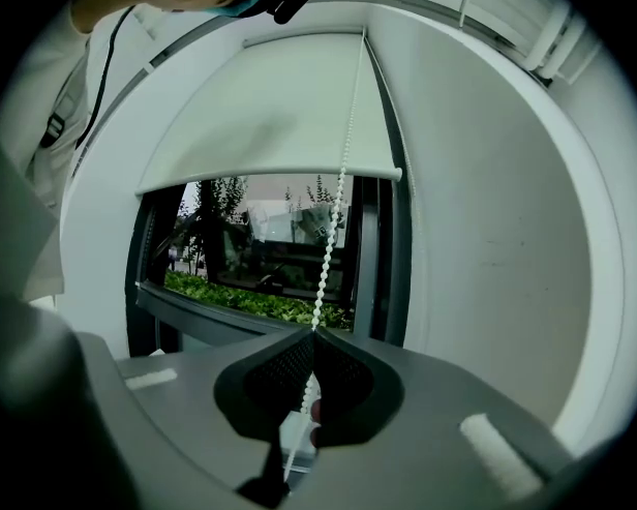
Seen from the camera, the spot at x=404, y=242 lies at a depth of 24 centimetres.
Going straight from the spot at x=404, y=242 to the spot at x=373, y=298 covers 11 centimetres.
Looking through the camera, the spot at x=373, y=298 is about 27 centimetres away.
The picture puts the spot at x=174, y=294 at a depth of 33 centimetres.
